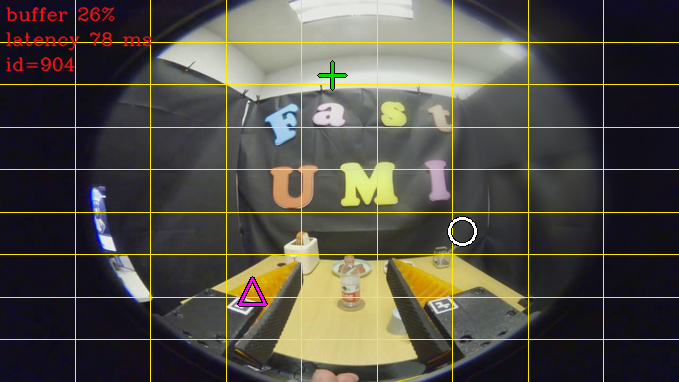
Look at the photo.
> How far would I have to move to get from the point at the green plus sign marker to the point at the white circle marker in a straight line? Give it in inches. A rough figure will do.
Looks like 75 inches.
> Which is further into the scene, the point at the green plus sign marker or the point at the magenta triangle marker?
The point at the green plus sign marker.
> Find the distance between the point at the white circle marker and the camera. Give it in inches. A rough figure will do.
It's 39 inches away.
